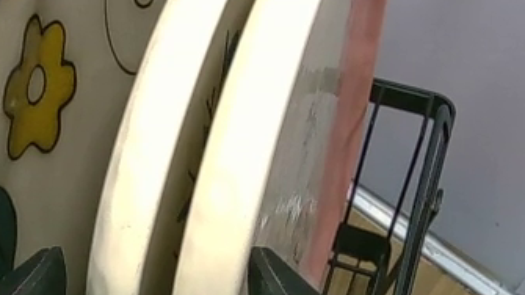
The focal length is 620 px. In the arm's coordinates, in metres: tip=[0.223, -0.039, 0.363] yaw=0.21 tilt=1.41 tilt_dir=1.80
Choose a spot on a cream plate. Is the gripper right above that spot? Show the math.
Cream plate: at (166, 212)
Going straight down, the gripper lands at: (153, 265)
Gap right in the image ~ 0.008 m
Gap up in the image ~ -0.001 m
Image right, in the arm's axes = (cos(yaw), sin(yaw)) = (cos(0.21), sin(0.21)) = (0.978, 0.208)
Image up, in the arm's axes = (-sin(yaw), cos(yaw)) = (-0.208, 0.978)
Move = gap right * image right + gap up * image up = 0.008 * (0.978, 0.208) + (-0.001) * (-0.208, 0.978) = (0.008, 0.001) m
Goal = tip + move = (0.223, -0.039) + (0.008, 0.001) = (0.231, -0.038) m
Length of the move = sqrt(0.008**2 + 0.001**2) = 0.008 m
Lined up (within 0.02 m)? 0.008 < 0.02, so yes
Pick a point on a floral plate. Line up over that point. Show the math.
Floral plate: at (65, 71)
Going straight down, the gripper lands at: (153, 265)
Gap right in the image ~ -0.019 m
Gap up in the image ~ 0.044 m
Image right, in the arm's axes = (cos(yaw), sin(yaw)) = (cos(0.21), sin(0.21)) = (0.978, 0.208)
Image up, in the arm's axes = (-sin(yaw), cos(yaw)) = (-0.208, 0.978)
Move = gap right * image right + gap up * image up = -0.019 * (0.978, 0.208) + 0.044 * (-0.208, 0.978) = (-0.028, 0.039) m
Goal = tip + move = (0.223, -0.039) + (-0.028, 0.039) = (0.195, 0.000) m
Length of the move = sqrt((-0.028)**2 + 0.039**2) = 0.048 m
Lined up before the move (within 0.02 m)? 0.048 >= 0.02, so no
